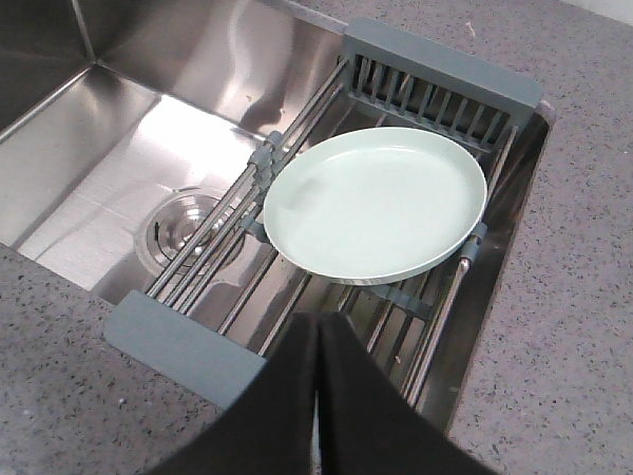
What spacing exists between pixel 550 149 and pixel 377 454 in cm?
43.2

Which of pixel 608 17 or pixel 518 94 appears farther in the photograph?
pixel 608 17

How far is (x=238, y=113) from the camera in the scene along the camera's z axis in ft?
2.216

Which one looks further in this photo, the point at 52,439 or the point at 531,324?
the point at 531,324

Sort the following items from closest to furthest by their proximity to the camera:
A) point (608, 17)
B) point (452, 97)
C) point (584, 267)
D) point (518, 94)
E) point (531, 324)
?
point (531, 324) < point (584, 267) < point (518, 94) < point (452, 97) < point (608, 17)

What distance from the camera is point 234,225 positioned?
1.380ft

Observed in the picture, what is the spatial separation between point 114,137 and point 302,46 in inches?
11.28

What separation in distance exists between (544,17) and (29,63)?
0.605 meters

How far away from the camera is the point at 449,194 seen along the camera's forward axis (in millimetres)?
436

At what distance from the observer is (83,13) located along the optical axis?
673mm

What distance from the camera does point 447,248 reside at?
1.266 ft

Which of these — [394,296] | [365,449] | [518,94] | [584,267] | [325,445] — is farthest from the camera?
[518,94]

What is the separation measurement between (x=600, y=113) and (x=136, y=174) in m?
0.514

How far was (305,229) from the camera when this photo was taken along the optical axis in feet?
1.459

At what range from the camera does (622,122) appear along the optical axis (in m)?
0.465

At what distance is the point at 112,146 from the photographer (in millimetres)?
670

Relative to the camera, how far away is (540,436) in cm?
30.5

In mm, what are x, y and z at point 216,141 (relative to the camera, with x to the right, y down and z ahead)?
(-131, -126, 682)

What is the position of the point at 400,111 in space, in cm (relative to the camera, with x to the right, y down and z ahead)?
(8.7, -13.2, 54.0)

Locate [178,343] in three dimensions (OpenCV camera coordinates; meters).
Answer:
(-0.082, 0.063, 0.316)

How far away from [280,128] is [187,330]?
1.275 ft

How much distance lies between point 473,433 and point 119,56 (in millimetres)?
643

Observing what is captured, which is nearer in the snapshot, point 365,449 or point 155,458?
point 365,449
